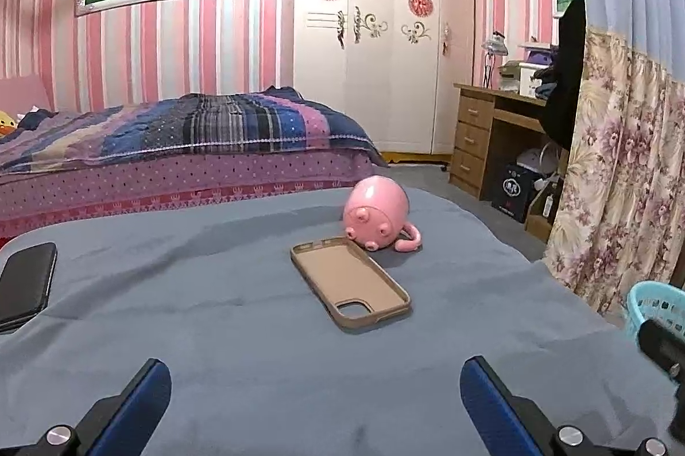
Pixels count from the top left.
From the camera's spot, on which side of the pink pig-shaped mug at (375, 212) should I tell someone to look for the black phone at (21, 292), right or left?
left
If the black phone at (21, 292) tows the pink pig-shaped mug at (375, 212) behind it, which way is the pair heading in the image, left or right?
left
